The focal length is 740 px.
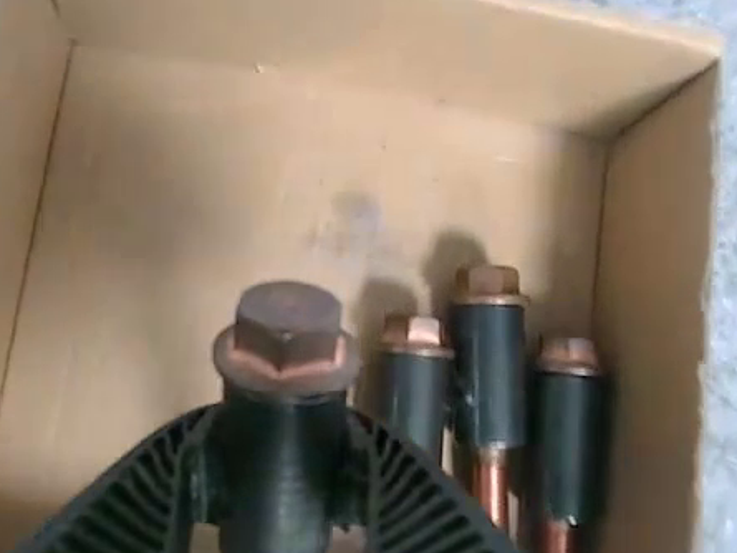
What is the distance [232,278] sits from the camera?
194 mm

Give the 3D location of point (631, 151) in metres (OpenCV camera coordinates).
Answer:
(0.070, -0.033, 0.204)

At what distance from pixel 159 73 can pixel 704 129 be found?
13.6 cm

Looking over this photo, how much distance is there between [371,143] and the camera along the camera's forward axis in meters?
0.21

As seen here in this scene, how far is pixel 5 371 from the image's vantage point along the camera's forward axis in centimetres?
18.1

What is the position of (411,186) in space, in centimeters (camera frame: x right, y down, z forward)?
(1.2, -2.5, 20.6)

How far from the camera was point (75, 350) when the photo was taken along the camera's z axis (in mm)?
184

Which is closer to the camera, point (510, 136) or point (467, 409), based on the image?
point (467, 409)

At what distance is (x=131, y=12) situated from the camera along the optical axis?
17.8cm

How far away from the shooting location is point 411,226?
0.670 feet

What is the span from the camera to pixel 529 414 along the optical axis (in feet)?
0.62

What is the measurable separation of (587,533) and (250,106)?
0.14 meters

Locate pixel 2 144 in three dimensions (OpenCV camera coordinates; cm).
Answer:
(-8.1, -2.9, 16.1)

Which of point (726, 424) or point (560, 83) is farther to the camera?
point (726, 424)

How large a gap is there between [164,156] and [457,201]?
80mm

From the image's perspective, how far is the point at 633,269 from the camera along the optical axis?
19.3cm

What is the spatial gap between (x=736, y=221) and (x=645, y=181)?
0.151 feet

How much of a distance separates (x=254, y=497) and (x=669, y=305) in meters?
0.11

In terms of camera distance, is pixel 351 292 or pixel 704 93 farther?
pixel 351 292

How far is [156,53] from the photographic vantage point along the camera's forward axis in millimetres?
197

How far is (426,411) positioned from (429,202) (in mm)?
59
